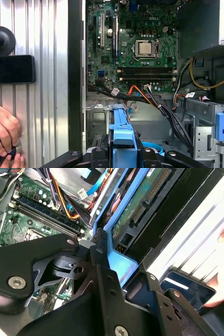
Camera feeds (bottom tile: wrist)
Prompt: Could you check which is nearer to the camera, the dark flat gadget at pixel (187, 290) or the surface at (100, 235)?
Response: the surface at (100, 235)

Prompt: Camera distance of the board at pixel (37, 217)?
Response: 35.8 centimeters

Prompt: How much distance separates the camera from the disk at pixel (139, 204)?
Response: 13.5 centimeters

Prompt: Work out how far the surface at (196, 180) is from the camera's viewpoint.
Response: 12.3 centimeters

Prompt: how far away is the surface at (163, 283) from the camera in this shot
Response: 46.2 centimeters

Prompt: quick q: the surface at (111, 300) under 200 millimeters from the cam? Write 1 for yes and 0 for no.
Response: 1

